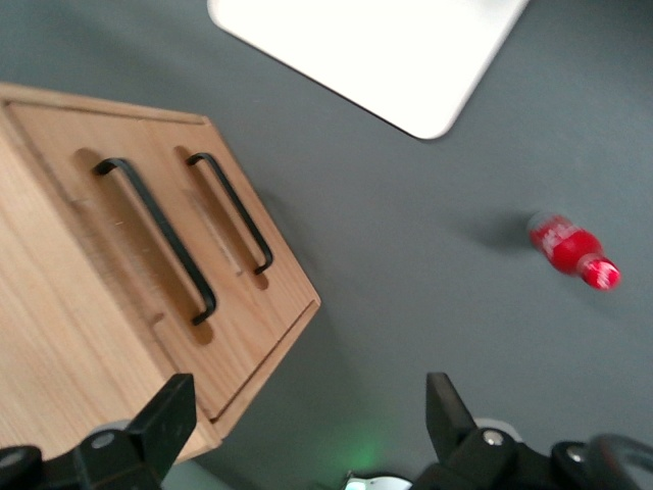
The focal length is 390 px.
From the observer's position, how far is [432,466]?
8.1cm

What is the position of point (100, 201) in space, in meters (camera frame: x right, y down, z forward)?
(-0.201, -0.038, 0.340)

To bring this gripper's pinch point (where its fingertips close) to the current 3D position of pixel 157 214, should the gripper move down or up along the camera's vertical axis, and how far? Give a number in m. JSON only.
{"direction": "up", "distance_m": 0.080}

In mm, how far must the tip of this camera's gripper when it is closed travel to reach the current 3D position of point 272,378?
589

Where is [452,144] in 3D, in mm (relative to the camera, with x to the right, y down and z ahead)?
(164, -137, 532)

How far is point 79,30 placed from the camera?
0.623 metres

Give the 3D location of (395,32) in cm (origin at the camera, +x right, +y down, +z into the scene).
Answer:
(8.4, -27.9, 51.1)

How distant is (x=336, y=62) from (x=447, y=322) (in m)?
0.410

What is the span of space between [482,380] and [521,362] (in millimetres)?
65

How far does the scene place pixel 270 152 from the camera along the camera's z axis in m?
0.598

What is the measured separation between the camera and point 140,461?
0.087 meters

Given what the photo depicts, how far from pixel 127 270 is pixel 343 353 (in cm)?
41.2

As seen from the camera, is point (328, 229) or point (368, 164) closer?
point (368, 164)

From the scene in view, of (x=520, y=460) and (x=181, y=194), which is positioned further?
(x=181, y=194)

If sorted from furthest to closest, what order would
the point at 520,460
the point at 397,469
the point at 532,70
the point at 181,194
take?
1. the point at 397,469
2. the point at 532,70
3. the point at 181,194
4. the point at 520,460

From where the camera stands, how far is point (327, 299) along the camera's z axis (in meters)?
0.639

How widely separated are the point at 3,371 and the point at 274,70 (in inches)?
18.69

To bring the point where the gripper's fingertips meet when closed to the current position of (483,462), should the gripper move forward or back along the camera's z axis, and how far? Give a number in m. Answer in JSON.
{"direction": "back", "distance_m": 0.067}

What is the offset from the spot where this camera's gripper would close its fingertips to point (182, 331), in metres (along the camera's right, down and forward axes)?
(-0.123, 0.023, 0.194)

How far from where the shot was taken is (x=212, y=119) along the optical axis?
1.993 feet

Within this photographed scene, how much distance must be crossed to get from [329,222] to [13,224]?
15.20 inches

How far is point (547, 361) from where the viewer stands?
576mm

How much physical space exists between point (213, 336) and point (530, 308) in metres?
0.439

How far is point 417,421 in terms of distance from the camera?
655mm

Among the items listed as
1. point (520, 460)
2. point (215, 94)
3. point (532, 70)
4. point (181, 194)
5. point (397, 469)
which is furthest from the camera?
point (397, 469)

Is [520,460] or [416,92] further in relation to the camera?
[416,92]

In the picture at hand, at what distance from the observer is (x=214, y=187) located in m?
0.521
